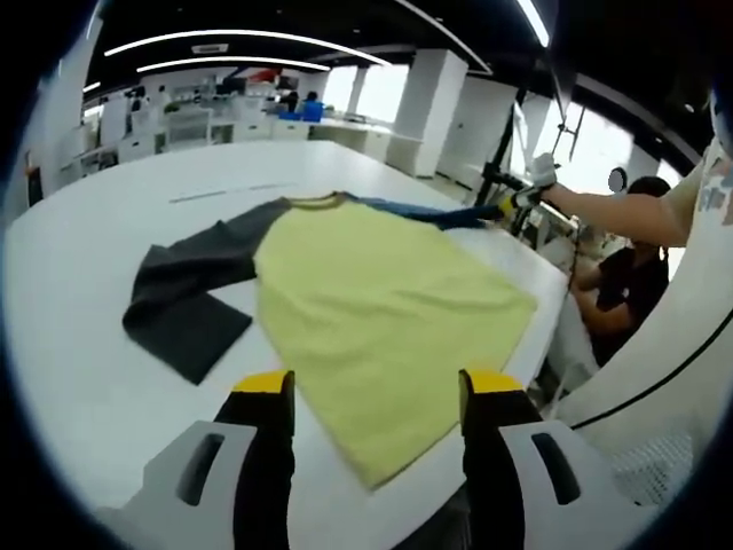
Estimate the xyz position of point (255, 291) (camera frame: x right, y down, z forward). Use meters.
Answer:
(-0.127, 0.021, 0.235)

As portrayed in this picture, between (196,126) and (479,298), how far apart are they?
7.662 feet

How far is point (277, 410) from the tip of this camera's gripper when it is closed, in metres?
0.060

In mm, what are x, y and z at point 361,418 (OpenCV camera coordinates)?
(-11, 111, 159)

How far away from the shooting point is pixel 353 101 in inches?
192.20

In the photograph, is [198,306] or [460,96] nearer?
[198,306]

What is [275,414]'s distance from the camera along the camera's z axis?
0.239ft

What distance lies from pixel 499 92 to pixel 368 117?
2828mm

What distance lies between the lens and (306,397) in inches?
6.52

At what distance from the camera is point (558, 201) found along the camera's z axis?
0.403 meters

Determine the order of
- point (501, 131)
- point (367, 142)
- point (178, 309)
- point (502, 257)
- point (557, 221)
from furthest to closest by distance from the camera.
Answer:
point (501, 131)
point (367, 142)
point (557, 221)
point (502, 257)
point (178, 309)

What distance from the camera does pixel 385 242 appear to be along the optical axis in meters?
0.376

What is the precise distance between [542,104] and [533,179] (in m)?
4.429

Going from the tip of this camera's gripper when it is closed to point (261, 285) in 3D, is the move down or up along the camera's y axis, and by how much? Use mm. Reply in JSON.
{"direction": "up", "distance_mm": 35}

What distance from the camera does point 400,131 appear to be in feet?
12.807

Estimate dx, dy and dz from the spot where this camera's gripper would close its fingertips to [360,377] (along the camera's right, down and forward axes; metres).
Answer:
(-0.011, 0.038, 0.065)

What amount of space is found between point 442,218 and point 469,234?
6.7 cm

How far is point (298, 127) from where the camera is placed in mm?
2039

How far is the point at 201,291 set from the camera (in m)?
0.208

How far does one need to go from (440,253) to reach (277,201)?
0.301 m

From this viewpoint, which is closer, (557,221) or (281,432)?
(281,432)

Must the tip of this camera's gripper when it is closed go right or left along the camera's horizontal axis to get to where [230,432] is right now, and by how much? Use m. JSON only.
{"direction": "left", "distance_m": 0.044}

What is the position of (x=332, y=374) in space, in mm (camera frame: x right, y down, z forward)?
(-36, 85, 186)

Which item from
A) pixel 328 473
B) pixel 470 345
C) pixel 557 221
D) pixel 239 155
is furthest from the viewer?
pixel 557 221

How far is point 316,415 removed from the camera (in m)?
0.155

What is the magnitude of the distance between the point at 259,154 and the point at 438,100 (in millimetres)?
3868

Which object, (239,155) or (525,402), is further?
(239,155)
